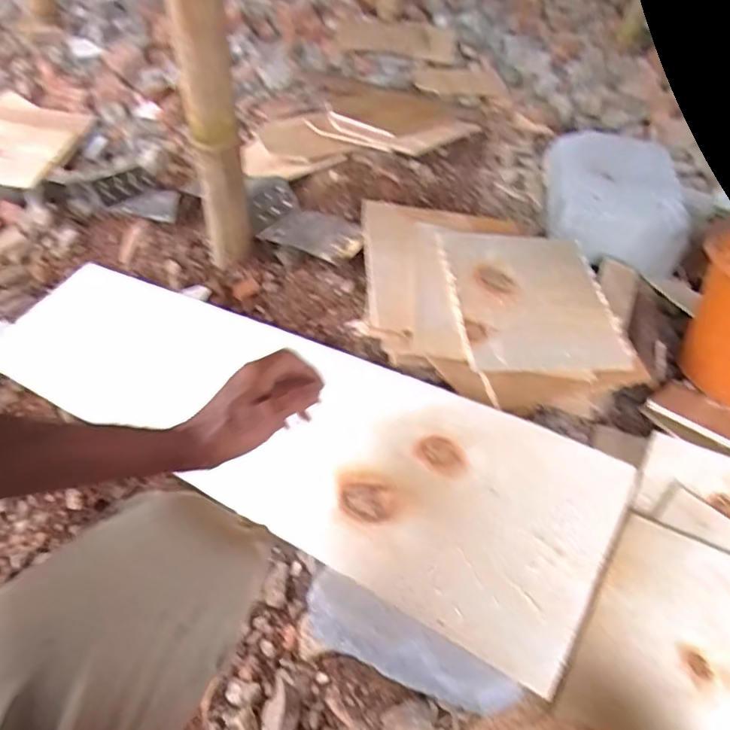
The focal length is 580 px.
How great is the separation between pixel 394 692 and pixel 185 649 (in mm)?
307

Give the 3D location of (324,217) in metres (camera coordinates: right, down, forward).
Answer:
(-0.064, -0.235, 0.927)

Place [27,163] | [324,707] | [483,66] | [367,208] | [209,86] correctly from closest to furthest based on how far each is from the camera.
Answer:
[324,707]
[209,86]
[367,208]
[27,163]
[483,66]

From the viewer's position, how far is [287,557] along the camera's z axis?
65.8cm

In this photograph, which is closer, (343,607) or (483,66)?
(343,607)

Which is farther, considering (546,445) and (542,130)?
(542,130)

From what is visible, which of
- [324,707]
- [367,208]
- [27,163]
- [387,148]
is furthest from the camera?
[27,163]

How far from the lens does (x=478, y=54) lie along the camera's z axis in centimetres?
146.6

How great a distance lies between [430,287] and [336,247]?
0.737ft

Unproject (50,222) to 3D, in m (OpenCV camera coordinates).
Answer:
(-0.606, -0.274, 1.121)

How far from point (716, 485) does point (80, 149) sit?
125.1 centimetres

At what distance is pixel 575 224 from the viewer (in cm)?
88.0

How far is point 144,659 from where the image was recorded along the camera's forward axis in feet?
1.09

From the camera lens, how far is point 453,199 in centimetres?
94.8

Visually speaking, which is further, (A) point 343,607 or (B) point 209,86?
(B) point 209,86

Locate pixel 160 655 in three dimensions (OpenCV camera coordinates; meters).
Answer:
(-0.118, 0.168, 0.338)

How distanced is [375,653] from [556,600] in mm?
166

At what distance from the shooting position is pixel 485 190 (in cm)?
98.8

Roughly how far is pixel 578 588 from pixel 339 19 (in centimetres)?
151.8

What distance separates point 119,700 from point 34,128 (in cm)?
122.7

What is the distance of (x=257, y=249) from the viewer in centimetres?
87.3

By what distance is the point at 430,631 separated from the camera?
0.49 metres

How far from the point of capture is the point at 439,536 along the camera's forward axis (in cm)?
53.3
